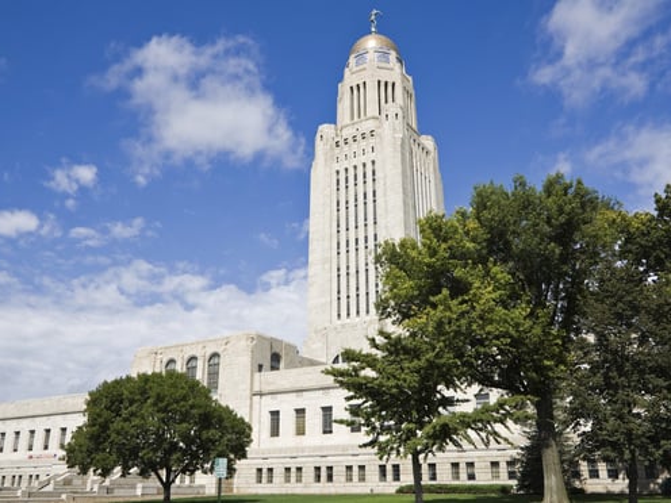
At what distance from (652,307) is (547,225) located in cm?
642

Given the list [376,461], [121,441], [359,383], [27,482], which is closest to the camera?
[359,383]

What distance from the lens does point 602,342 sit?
28.7 meters

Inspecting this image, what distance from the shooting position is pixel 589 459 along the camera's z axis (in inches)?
1183

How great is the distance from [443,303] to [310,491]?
30789 mm

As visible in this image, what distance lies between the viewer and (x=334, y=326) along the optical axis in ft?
238

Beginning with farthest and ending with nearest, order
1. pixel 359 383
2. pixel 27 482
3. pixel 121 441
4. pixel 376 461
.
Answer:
pixel 27 482 > pixel 376 461 > pixel 121 441 > pixel 359 383

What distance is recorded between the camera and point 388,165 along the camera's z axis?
77.0m

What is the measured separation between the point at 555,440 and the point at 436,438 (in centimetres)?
827

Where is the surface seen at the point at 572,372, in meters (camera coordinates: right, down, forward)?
(11.20, 5.71, 29.42)

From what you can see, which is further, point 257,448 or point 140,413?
point 257,448

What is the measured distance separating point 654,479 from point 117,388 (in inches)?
1419

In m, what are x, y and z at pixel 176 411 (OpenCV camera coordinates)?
(-10.21, 10.30, 39.96)

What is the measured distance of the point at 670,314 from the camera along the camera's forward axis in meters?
28.9

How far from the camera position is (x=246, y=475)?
57435mm

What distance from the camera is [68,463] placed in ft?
133

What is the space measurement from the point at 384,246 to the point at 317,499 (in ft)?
58.7

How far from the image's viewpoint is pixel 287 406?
57950mm

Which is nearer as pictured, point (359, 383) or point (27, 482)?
point (359, 383)

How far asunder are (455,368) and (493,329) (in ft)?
8.10

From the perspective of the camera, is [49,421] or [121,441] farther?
[49,421]

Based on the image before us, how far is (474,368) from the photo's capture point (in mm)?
30638

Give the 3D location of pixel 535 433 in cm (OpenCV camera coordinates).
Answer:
(1313, 1197, 4102)
